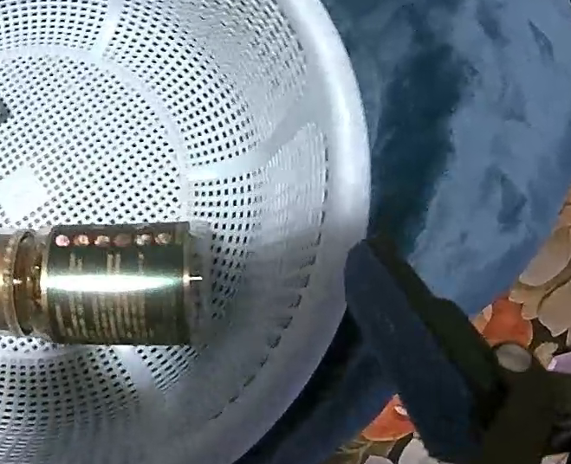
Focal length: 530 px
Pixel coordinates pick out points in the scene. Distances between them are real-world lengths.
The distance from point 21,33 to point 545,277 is 84.5 cm.
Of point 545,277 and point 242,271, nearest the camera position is point 242,271.
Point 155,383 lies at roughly 19.8 cm from the camera.
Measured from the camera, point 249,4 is 18.2 cm away.
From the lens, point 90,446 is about 16.7 cm away.
